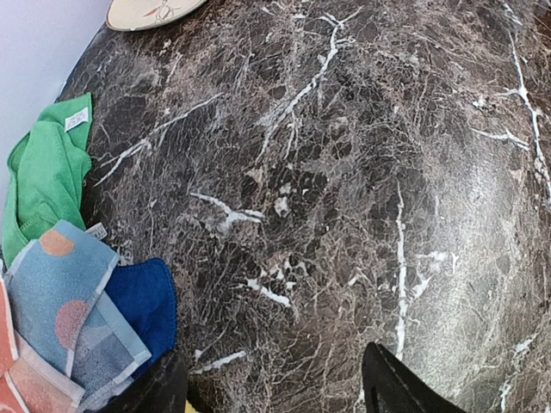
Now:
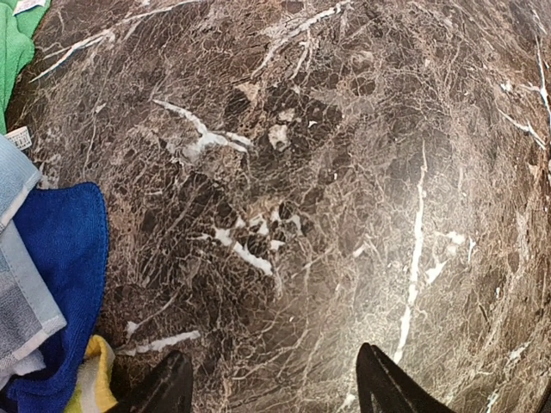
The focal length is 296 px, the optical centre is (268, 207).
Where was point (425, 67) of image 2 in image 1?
[395, 114]
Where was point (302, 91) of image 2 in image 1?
[294, 167]
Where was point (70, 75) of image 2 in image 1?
[124, 179]
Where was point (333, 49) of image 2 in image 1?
[314, 123]
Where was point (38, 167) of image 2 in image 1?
[115, 250]
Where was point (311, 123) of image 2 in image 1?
[304, 191]
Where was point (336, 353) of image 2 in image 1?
[346, 358]
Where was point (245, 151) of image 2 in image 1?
[260, 222]
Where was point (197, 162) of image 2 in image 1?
[228, 234]
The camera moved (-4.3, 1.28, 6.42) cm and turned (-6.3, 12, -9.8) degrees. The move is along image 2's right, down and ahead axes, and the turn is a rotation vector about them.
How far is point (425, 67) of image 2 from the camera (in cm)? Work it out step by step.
In image 1: (395, 114)
Lens distortion: too large to triangulate
Depth by eye ~ 18.6 cm
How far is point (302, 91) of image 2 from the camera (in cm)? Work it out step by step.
In image 1: (294, 167)
Lens distortion: too large to triangulate
Depth by eye ~ 17.7 cm
